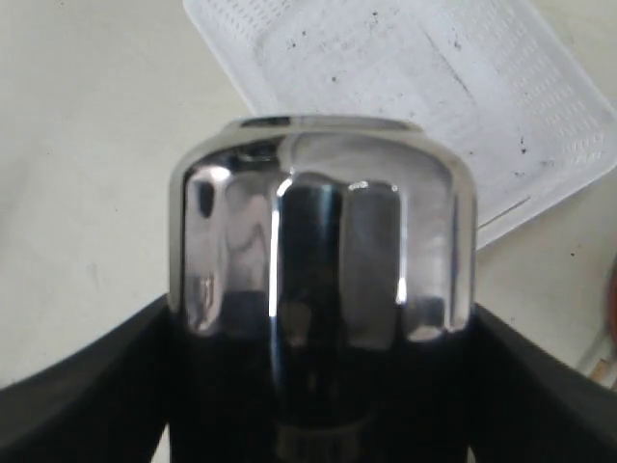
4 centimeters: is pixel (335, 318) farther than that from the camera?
yes
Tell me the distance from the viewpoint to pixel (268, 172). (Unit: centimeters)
8.1 centimeters, roughly.
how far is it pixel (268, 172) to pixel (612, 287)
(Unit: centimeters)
Somewhere around 30.1 centimeters.
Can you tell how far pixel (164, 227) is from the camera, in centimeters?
Roughly 37.3 centimeters from the viewpoint.
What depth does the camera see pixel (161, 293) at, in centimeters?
Close to 37.3 centimeters.
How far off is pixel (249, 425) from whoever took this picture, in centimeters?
Depth: 8.4 centimeters.
